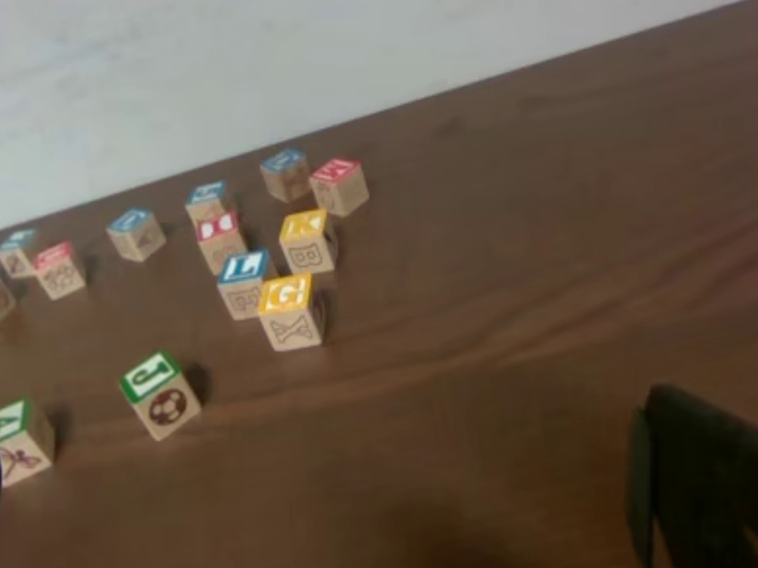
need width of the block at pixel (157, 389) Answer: 2.8cm
